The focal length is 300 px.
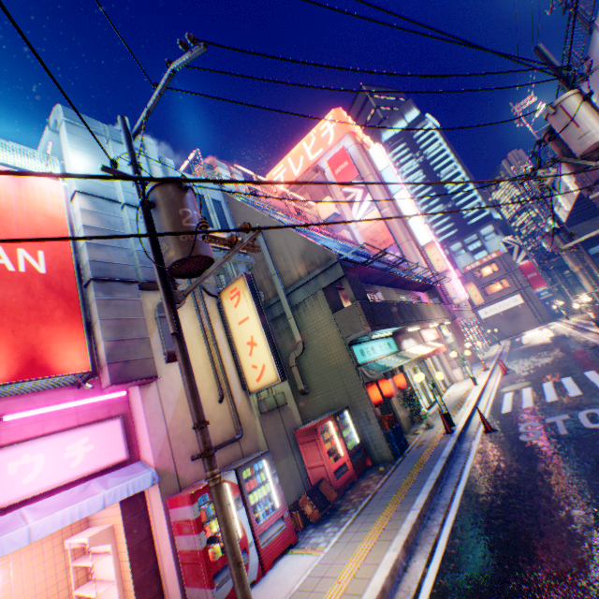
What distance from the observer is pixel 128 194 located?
866cm

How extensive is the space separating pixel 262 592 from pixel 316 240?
13.9 meters

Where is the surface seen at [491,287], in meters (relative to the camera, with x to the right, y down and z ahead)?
(31.15, -1.89, 48.50)

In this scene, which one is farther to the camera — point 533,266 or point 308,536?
point 533,266

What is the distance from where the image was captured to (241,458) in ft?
26.2

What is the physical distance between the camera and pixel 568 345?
1938cm

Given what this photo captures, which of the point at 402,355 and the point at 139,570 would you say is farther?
the point at 402,355

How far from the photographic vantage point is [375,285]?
57.8 feet

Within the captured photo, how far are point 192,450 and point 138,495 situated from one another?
4.26ft

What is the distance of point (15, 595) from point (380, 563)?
23.2 ft

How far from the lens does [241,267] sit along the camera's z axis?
11.7m

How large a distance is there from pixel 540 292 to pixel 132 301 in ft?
182

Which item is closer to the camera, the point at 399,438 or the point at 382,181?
the point at 399,438

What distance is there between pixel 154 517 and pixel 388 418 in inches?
308

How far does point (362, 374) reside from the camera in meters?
11.0

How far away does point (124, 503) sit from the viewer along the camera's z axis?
624cm

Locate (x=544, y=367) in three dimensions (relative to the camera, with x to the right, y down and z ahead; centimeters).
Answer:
(1306, 362, 1598)

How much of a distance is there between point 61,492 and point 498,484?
873 cm

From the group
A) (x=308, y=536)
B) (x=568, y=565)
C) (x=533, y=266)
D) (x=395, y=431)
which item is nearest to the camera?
(x=568, y=565)

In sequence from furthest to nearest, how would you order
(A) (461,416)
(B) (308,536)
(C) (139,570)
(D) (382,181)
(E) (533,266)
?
(E) (533,266) → (D) (382,181) → (A) (461,416) → (B) (308,536) → (C) (139,570)

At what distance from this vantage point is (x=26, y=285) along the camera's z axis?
19.6ft

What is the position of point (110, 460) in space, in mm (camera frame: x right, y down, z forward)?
(-3916, 3352, 6219)

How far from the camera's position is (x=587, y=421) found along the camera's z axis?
7793mm
